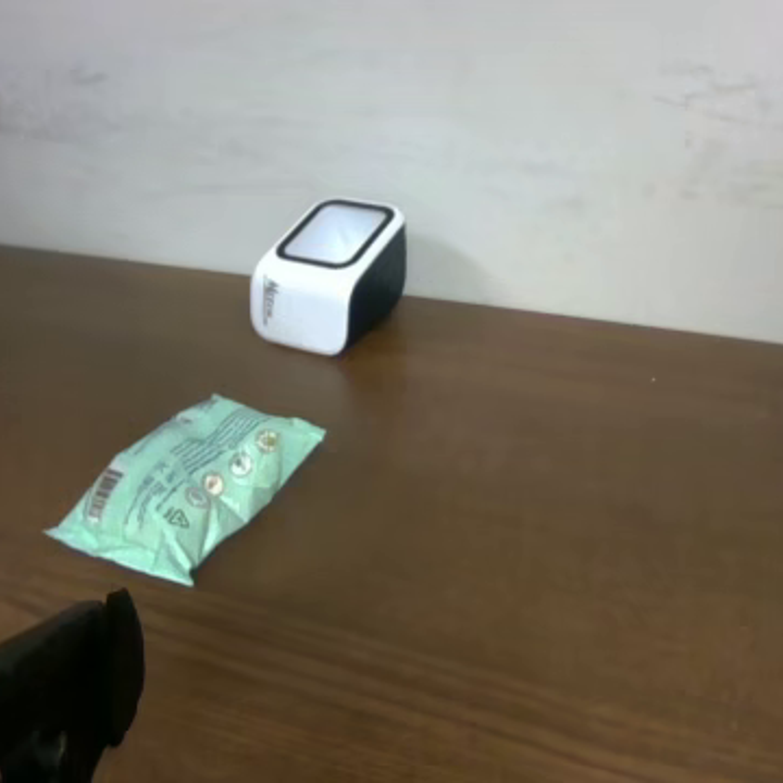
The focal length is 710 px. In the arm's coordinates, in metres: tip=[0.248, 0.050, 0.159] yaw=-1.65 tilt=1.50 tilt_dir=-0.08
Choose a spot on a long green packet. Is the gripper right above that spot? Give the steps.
Long green packet: at (183, 488)
Spot straight below the gripper: below the image
Gap right in the image ≈ -0.134 m
Gap up in the image ≈ 0.203 m
Image right, in the arm's axes = (cos(yaw), sin(yaw)) = (cos(-1.65), sin(-1.65)) = (-0.079, -0.997)
Image up, in the arm's axes = (-sin(yaw), cos(yaw)) = (0.997, -0.079)
Move = gap right · image right + gap up · image up = -0.134 · (-0.079, -0.997) + 0.203 · (0.997, -0.079) = (0.213, 0.118) m
Target = tip + move = (0.248, 0.050) + (0.213, 0.118) = (0.461, 0.168) m
Distance to move = √(0.213² + 0.118²) = 0.244 m
Lined up (within 0.02 m)? 0.244 ≥ 0.02, so no
